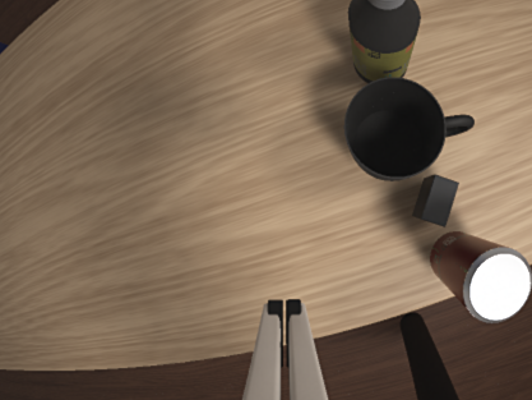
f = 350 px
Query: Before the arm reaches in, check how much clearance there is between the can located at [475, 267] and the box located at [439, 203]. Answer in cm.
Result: 1.6 cm
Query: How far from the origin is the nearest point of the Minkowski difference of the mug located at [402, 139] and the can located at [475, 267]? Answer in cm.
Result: 6.7 cm
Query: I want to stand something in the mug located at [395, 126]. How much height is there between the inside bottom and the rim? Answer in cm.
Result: 8.7 cm
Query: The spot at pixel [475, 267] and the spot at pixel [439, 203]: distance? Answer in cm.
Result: 8.5 cm
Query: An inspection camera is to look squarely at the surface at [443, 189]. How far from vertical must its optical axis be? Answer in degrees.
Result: 0 degrees
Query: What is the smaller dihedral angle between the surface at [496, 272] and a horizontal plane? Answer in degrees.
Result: 0 degrees
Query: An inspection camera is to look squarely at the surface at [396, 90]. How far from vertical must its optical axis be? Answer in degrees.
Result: 89 degrees
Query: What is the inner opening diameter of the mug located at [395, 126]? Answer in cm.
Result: 7.8 cm
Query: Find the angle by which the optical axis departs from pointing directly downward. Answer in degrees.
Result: 16 degrees
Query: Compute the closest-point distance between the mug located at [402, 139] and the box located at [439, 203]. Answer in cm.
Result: 0.9 cm
